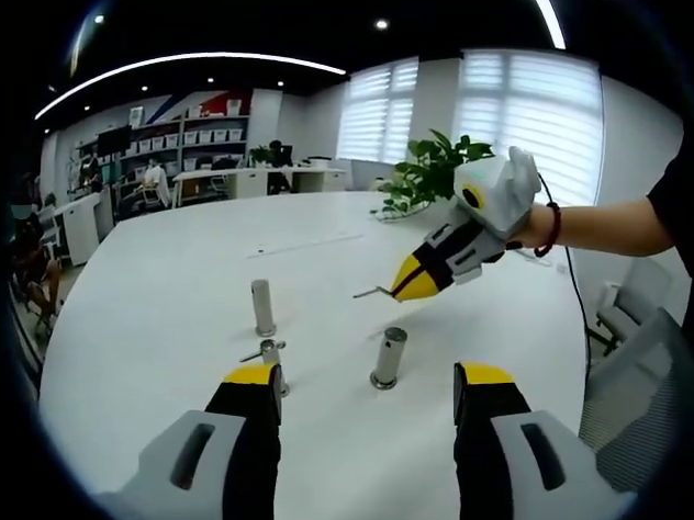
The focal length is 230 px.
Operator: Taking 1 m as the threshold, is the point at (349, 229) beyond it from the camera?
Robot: No
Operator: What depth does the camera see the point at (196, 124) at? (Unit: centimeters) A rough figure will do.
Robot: I'd say 354 cm.
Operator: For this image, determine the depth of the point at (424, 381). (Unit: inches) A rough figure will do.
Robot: The depth is 8 in.
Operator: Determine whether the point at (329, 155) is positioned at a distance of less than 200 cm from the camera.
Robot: No
